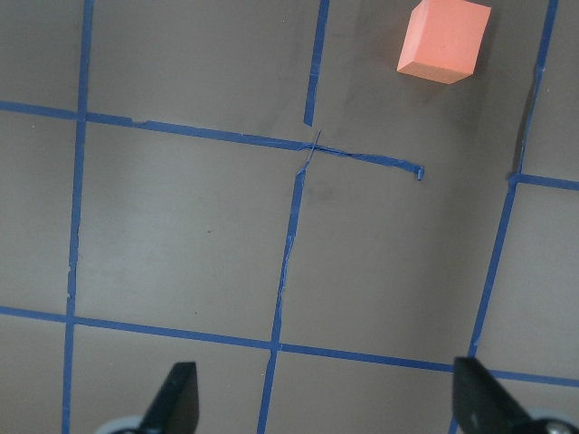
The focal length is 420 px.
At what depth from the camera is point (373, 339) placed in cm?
50.5

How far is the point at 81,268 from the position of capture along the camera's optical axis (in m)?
0.487

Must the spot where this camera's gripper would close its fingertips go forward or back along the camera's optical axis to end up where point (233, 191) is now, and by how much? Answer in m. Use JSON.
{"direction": "forward", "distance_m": 0.311}

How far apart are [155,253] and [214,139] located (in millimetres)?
148

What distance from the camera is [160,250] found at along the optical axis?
1.587ft

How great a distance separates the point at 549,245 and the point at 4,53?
63.9cm

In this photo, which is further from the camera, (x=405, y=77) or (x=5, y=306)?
(x=5, y=306)

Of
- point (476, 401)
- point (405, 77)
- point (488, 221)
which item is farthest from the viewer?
point (488, 221)

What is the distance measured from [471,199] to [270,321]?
0.891 ft

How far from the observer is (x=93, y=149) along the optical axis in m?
0.462

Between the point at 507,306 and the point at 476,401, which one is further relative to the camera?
the point at 507,306

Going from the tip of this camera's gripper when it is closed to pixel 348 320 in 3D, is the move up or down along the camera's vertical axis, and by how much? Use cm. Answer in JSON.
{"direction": "down", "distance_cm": 6.4}

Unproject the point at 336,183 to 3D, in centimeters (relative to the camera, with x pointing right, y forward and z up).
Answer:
(5.2, 47.0, 4.0)

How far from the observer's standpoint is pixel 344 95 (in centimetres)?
45.2

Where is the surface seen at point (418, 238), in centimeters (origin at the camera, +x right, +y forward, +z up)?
(14.6, 48.1, -2.3)

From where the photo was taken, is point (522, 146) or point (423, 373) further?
point (423, 373)

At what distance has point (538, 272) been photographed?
1.607ft

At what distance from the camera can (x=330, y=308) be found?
19.58 inches

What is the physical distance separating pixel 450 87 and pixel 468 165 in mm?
88

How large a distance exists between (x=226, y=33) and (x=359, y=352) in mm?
392

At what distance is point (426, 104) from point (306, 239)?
198mm

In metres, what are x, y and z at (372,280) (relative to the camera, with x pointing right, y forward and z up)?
(0.095, 0.491, -0.073)

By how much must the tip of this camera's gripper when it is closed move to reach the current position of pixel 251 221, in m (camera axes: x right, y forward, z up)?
(-0.057, 0.317, 0.055)

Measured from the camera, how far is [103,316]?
0.498 m

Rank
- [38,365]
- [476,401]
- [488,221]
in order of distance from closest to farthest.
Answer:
[476,401], [488,221], [38,365]

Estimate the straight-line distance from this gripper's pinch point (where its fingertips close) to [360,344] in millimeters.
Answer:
365

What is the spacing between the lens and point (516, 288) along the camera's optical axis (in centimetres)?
49.3
